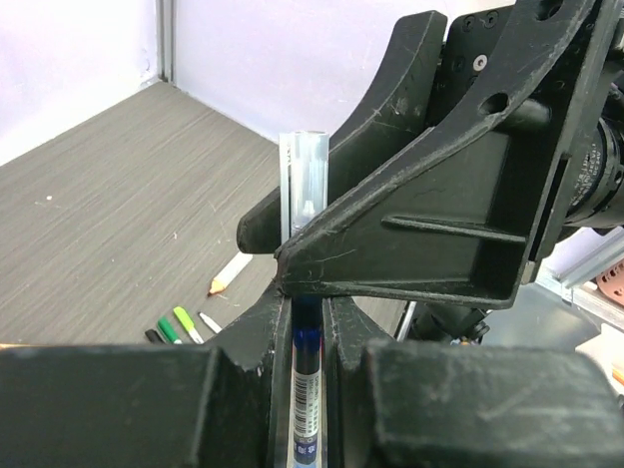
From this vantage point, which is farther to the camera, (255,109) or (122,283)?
(255,109)

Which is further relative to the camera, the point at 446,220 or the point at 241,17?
the point at 241,17

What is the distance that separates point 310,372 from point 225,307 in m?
0.485

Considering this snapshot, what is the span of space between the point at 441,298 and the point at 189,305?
514 mm

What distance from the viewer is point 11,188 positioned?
0.623m

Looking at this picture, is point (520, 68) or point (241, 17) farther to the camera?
point (241, 17)

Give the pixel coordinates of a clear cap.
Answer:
[302,185]

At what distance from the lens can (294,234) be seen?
0.119 m

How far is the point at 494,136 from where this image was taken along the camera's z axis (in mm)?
123

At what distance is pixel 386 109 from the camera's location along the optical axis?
6.03 inches

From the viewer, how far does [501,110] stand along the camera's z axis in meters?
0.113

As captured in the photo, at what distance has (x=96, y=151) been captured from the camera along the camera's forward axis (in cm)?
71.8

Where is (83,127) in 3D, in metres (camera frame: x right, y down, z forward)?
(-0.440, -0.206, 0.746)

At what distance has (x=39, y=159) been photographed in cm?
67.2

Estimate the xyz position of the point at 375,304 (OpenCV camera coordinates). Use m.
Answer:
(0.109, 0.121, 0.671)

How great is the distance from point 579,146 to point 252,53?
79.3 cm

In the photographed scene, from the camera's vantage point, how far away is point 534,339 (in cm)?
71.5

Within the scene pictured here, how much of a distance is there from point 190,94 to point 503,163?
3.082ft

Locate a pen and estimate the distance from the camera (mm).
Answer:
(307, 394), 137 mm
